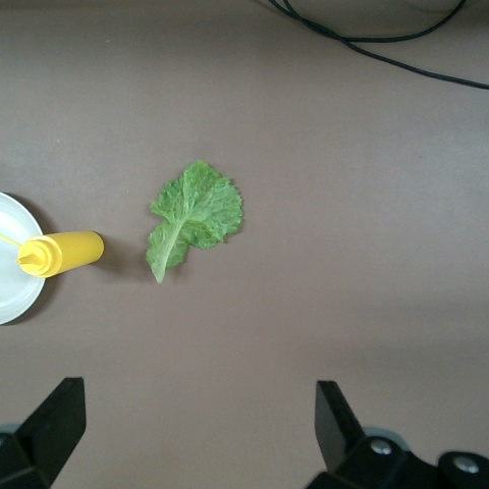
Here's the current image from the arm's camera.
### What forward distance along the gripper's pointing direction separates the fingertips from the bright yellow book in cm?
Not in this picture

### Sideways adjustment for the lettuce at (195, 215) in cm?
3.3cm to the left

